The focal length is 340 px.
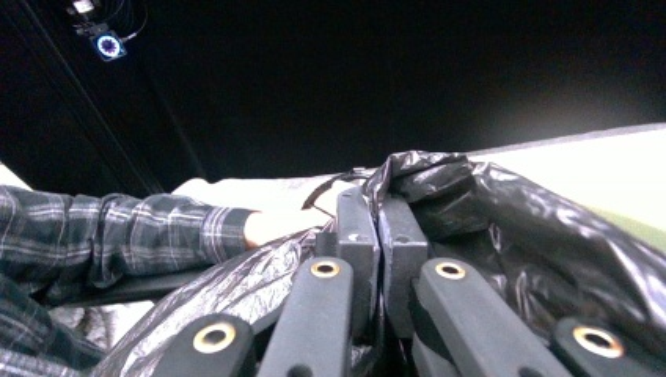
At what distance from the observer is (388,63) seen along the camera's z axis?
1.054 meters

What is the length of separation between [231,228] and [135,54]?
1.000 meters

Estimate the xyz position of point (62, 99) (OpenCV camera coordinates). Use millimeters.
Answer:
(-796, -261, 997)

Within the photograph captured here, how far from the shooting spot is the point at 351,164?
4.331 ft

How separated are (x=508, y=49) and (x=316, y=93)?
59.7 cm

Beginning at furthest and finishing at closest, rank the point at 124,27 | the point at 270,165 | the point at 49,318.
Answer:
1. the point at 270,165
2. the point at 124,27
3. the point at 49,318

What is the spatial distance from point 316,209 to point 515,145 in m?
1.076

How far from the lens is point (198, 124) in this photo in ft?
4.193

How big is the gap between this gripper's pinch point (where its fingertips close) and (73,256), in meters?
0.447

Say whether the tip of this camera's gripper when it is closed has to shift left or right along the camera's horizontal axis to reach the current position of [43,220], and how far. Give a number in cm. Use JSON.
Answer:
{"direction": "left", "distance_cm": 34.1}

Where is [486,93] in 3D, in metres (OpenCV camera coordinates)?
(0.493, -0.304, 1.092)

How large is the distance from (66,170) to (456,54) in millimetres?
1257

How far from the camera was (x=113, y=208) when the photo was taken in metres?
0.444

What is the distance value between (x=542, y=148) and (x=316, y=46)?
73.9cm

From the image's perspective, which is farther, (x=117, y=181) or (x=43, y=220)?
(x=117, y=181)

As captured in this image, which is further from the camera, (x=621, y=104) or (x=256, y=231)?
(x=621, y=104)

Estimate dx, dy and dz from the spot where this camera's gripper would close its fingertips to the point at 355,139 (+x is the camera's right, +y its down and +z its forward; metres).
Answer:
(0.076, -0.185, 1.131)

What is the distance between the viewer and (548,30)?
3.149ft

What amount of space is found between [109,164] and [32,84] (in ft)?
1.020

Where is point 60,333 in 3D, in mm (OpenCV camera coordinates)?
(-298, 160, 371)

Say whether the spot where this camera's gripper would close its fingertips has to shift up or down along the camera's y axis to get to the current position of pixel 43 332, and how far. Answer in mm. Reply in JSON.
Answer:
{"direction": "down", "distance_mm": 143}

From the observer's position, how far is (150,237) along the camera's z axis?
42.3 cm

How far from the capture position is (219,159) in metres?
1.375

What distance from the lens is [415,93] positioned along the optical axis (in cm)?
110.9

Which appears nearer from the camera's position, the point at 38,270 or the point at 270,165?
the point at 38,270

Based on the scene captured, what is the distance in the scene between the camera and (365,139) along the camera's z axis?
1.240 m

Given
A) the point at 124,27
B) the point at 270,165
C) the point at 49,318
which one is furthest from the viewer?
the point at 270,165
